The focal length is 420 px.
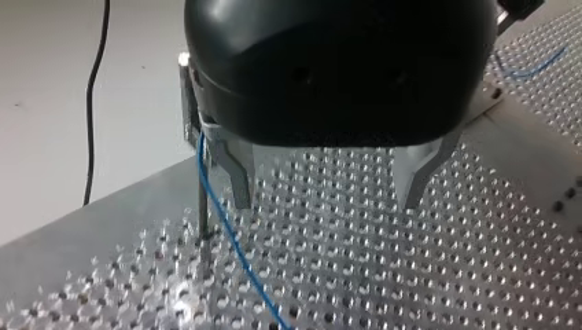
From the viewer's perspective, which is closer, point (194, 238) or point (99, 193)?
point (194, 238)

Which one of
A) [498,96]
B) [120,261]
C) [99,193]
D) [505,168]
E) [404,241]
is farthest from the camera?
[99,193]

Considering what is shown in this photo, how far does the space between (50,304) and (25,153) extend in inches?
41.27

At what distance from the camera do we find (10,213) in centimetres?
106.0

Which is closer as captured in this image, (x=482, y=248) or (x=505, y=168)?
(x=482, y=248)

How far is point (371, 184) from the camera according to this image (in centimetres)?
41.2

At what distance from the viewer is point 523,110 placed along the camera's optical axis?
0.524 meters

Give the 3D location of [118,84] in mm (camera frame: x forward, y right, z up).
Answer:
(1358, -574, 303)

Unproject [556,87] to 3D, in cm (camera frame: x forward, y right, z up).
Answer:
(56.7, 35.4, 12.3)

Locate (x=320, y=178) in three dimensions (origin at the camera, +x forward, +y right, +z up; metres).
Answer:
(0.406, 0.024, 0.000)

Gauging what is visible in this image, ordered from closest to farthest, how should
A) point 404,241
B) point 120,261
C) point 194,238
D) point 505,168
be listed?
point 120,261 → point 194,238 → point 404,241 → point 505,168

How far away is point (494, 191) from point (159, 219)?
0.335 m

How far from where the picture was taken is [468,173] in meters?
0.444

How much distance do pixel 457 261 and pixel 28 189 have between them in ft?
3.677

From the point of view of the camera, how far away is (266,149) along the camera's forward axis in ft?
1.364

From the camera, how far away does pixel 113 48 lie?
1.450 meters

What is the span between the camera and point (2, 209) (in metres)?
1.061

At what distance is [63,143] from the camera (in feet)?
3.933

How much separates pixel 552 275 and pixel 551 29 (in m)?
0.449

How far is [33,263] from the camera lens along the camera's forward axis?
0.313 metres

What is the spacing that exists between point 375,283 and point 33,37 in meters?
1.541

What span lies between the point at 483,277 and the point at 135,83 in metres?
1.279

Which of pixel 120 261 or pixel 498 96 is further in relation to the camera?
pixel 498 96
